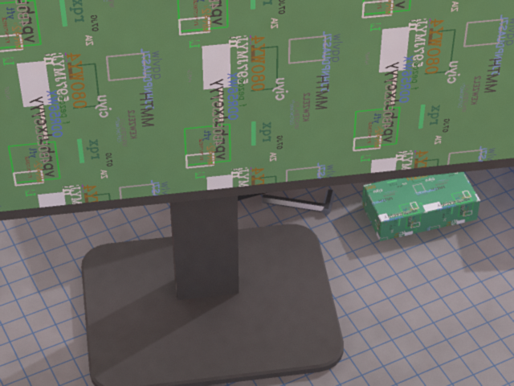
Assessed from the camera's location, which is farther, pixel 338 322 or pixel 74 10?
pixel 338 322

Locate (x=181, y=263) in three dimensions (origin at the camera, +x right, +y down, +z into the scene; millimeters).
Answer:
(-65, 61, 1195)

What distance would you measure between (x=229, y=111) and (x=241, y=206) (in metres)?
0.270

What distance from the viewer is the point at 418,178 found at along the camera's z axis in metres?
1.311

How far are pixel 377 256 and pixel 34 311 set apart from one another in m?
0.317

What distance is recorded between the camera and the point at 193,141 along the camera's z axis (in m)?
1.081

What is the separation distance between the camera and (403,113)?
43.05 inches

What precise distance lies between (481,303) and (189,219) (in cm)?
28.0

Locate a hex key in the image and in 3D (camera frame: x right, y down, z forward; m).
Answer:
(302, 203), at (0.043, 0.010, 1.316)

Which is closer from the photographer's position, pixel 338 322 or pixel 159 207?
pixel 338 322

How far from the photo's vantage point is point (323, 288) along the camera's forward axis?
1238mm

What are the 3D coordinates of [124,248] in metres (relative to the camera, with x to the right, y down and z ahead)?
(-0.122, 0.051, 1.273)

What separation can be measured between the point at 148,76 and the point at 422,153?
0.800ft

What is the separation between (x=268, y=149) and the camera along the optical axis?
43.30 inches

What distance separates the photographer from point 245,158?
3.616ft

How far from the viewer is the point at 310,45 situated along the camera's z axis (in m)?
1.030

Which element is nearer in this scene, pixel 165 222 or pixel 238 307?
pixel 238 307

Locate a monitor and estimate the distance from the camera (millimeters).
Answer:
(226, 135), 1082 millimeters

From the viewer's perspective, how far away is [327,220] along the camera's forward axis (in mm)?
1311
